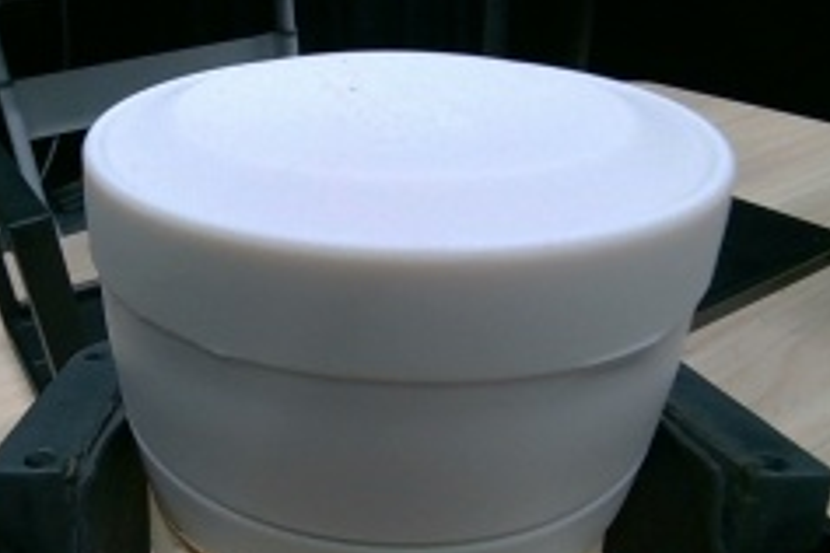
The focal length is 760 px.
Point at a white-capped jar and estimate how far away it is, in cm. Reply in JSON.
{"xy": [411, 229], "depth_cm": 5.0}
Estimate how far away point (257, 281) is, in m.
0.050
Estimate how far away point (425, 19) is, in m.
2.306
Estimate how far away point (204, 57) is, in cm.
194.8
